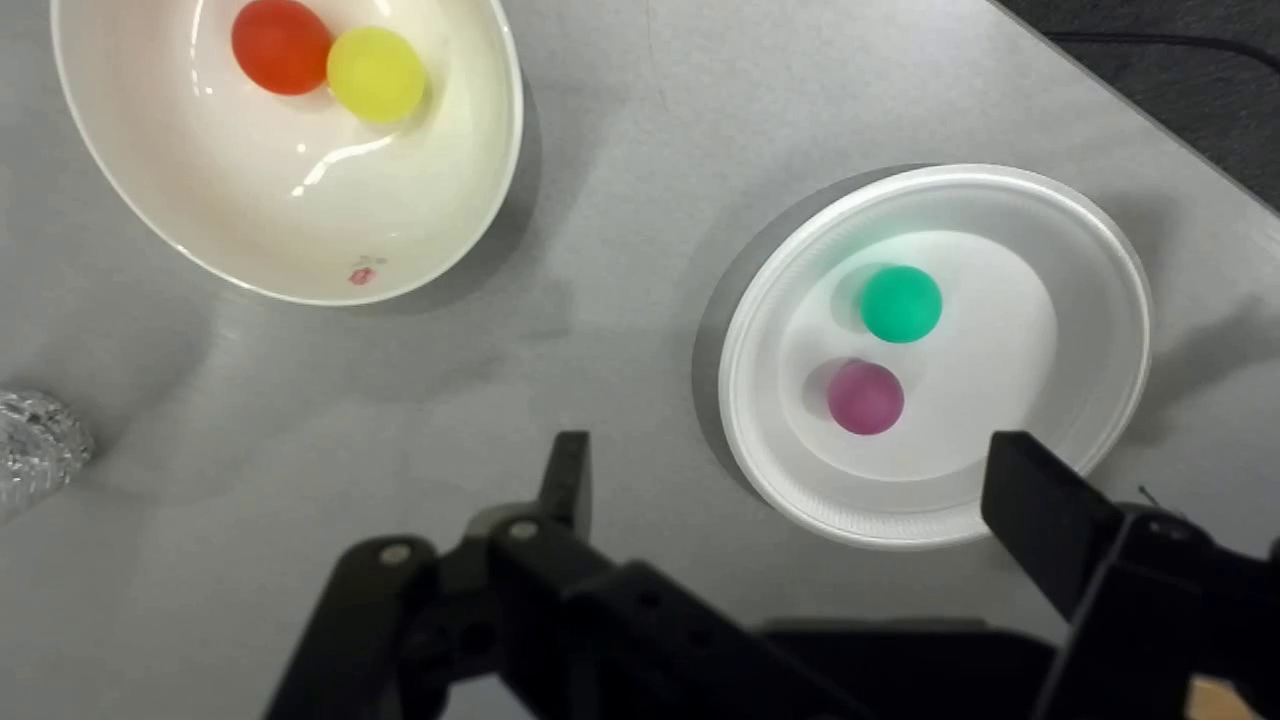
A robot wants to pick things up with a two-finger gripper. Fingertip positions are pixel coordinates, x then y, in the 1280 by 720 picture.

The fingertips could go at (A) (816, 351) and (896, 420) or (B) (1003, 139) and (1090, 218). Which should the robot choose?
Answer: A

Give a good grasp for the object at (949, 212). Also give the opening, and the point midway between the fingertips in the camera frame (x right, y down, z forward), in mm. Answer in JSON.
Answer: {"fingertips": [[829, 337], [916, 398]], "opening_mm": 64, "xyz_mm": [125, 3, 398]}

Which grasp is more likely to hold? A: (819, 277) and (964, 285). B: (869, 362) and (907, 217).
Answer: A

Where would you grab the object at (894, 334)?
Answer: [[843, 329], [939, 255]]

